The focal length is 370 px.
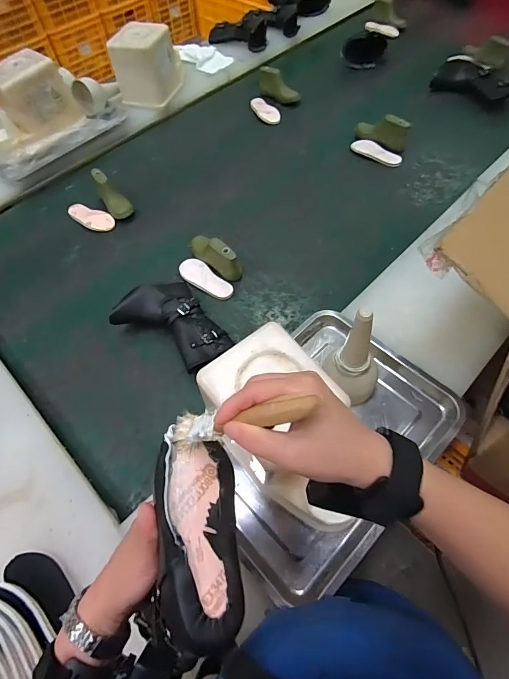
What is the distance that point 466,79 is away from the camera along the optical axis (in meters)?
1.09

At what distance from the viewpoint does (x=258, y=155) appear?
1.02 m

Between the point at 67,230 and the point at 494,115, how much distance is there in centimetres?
120.3

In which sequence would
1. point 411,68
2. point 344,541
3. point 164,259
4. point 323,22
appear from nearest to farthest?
1. point 344,541
2. point 164,259
3. point 411,68
4. point 323,22

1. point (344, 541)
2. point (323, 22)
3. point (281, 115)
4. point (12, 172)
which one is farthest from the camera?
point (323, 22)

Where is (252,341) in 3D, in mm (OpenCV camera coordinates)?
(-2, 2, 464)

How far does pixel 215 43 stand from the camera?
4.198 feet

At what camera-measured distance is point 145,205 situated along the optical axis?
93.2 cm

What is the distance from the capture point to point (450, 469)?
0.74 m

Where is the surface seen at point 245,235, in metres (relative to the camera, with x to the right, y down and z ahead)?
(-0.022, -0.254, 0.895)

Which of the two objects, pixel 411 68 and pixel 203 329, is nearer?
pixel 203 329

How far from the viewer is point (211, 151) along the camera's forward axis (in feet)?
3.43

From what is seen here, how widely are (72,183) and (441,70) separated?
3.737ft

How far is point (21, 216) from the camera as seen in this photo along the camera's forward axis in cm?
94.4

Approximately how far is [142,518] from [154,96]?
118.4 centimetres

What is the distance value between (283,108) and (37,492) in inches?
47.36

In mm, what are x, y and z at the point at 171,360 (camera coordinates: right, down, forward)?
(-157, 39, 691)

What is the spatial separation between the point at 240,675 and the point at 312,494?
15.6cm

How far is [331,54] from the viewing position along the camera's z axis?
135.1 cm

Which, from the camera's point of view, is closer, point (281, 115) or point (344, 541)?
point (344, 541)

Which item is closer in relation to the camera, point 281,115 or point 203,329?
point 203,329

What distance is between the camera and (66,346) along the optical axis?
73.3cm

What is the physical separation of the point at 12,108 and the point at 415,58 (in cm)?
128.4
